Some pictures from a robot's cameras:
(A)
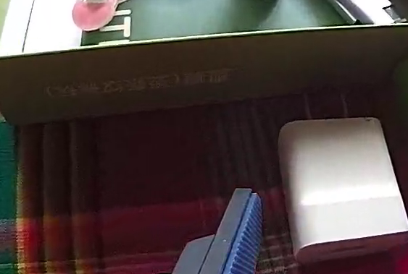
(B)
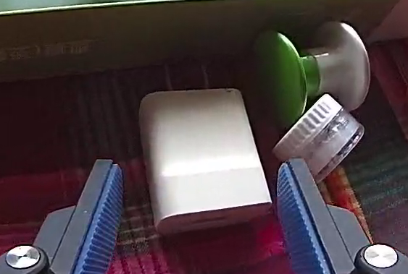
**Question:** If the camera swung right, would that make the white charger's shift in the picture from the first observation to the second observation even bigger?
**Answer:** yes

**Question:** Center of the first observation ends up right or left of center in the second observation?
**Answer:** left

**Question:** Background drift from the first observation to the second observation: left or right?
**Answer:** left

